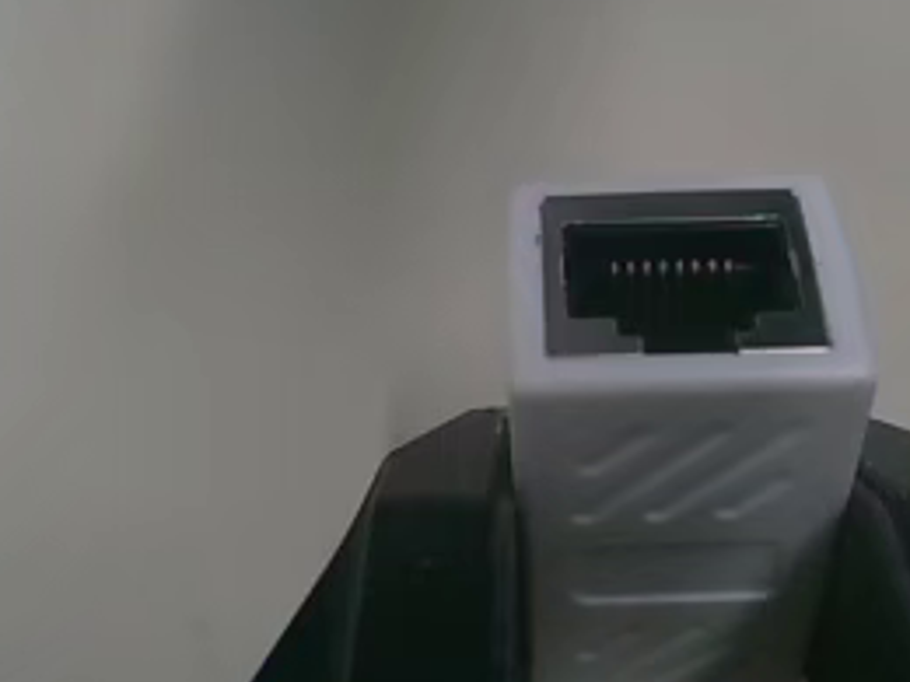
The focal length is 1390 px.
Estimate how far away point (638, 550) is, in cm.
8.4
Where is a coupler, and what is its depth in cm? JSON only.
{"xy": [684, 421], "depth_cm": 7.7}
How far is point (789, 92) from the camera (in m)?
0.15
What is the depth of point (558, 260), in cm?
8.0
